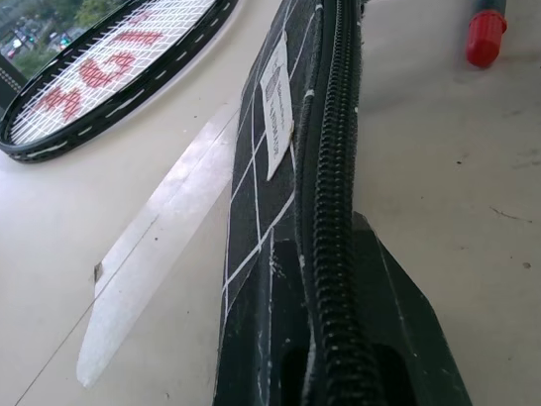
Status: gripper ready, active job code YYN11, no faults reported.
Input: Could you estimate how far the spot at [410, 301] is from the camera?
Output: 6.4 cm
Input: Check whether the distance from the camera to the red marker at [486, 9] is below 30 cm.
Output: Yes
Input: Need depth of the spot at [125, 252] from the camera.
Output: 24.0 cm
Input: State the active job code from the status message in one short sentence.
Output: The active job code is YYN11.
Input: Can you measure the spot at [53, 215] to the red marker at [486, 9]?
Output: 33.1 cm
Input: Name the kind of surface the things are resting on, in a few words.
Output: A pale, smooth, slightly dirty surface
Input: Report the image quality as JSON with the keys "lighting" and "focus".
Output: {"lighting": "soft daylight", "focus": "slightly soft"}
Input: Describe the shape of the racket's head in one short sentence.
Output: The racket's head is a rounded oval, partly cut off by the edge of the photo.
